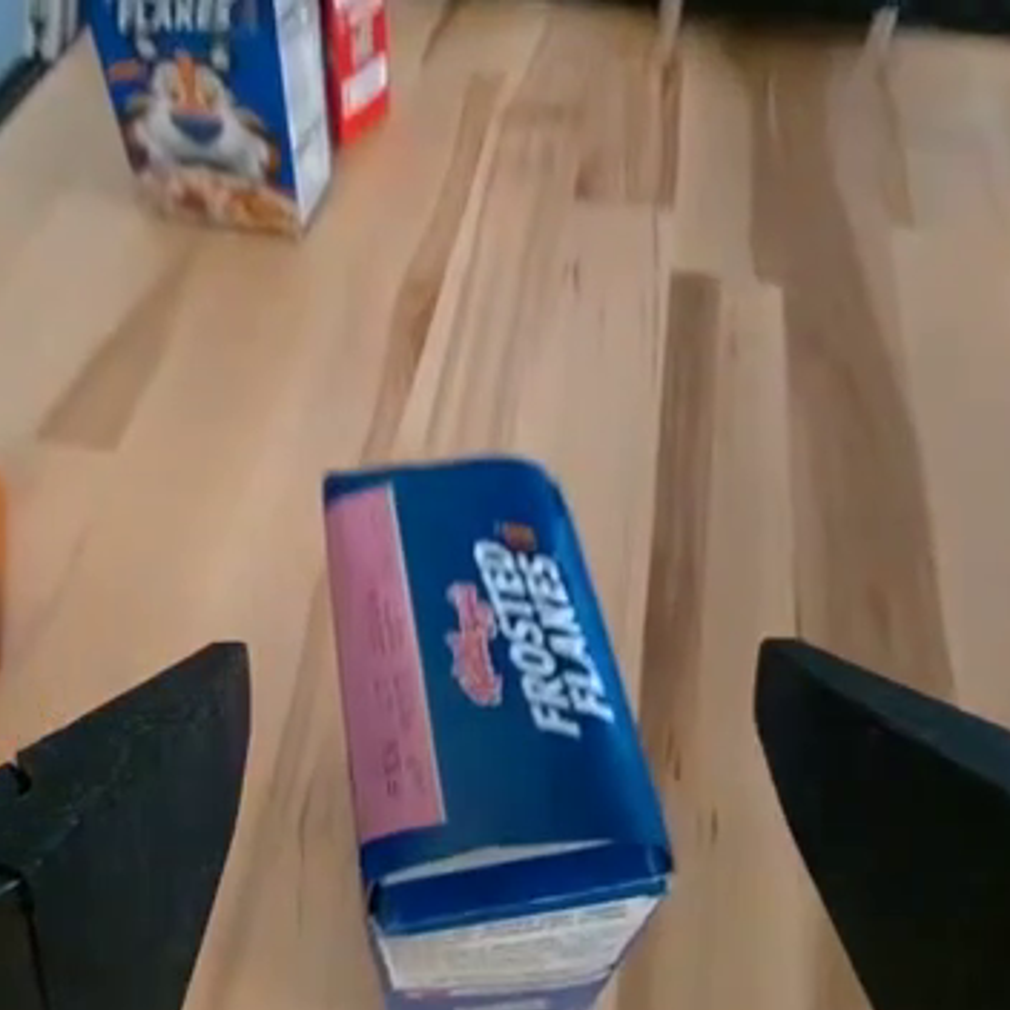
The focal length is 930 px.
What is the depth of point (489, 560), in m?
0.14
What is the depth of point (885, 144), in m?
0.43
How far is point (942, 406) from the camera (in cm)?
33.0
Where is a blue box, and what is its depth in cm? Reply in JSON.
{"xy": [477, 730], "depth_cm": 12.4}
